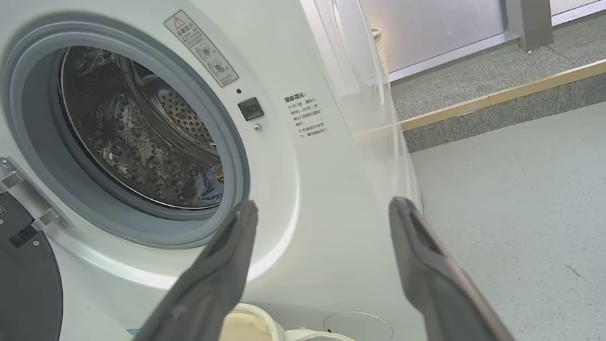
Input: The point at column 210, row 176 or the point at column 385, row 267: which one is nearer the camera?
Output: The point at column 385, row 267.
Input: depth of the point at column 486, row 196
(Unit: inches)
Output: 30.4 in.
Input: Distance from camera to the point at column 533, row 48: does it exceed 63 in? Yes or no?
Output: No.
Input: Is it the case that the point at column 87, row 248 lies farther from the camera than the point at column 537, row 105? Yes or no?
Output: No.
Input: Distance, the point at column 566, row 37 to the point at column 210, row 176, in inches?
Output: 44.0 in.
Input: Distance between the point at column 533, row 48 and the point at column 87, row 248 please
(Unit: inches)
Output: 49.4 in.
